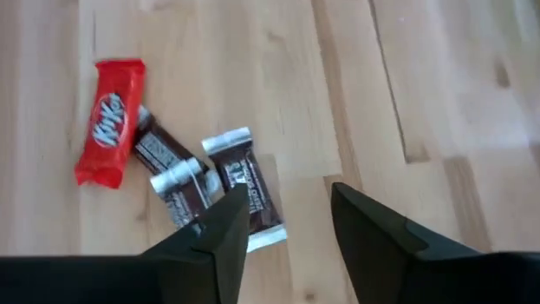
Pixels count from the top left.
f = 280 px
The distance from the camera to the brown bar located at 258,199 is 180 mm.
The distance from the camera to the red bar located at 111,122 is 181 mm.
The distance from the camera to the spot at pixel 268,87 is 201 mm.
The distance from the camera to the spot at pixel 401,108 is 197 mm.
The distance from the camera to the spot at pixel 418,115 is 196 mm.
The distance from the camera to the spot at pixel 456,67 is 202 mm.
